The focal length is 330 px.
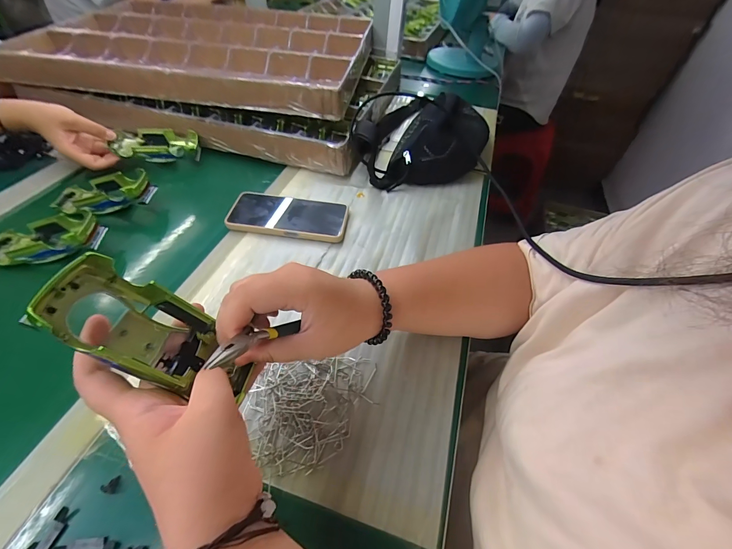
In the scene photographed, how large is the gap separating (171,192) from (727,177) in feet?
2.265

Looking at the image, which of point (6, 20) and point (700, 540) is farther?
point (6, 20)

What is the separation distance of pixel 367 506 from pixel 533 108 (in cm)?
157.0

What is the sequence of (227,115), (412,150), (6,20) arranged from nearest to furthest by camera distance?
1. (412,150)
2. (227,115)
3. (6,20)

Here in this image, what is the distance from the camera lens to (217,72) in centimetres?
67.8

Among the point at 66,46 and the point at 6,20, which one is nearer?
the point at 66,46

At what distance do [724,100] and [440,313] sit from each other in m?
1.960

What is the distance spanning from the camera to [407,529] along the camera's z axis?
0.262 metres

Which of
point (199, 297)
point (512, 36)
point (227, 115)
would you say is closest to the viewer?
point (199, 297)

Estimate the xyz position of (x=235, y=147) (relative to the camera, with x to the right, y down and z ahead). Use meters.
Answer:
(-0.226, -0.220, 0.577)

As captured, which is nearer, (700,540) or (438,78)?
(700,540)

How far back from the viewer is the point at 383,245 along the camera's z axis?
1.527 feet

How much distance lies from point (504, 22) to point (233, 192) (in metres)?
1.240

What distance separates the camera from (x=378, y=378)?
0.334 m

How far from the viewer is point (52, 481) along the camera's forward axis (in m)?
0.270

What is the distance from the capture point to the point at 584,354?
257 millimetres

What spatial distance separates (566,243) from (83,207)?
606 millimetres

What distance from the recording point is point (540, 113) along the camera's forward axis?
1.416m

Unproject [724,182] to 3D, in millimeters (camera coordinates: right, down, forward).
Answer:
(229, -59, 213)

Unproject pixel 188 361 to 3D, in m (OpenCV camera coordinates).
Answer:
(-0.128, 0.062, 0.241)

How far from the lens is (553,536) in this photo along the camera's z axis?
0.667 ft

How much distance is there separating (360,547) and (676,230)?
31.8 cm

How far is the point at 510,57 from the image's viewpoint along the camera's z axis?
1171 millimetres
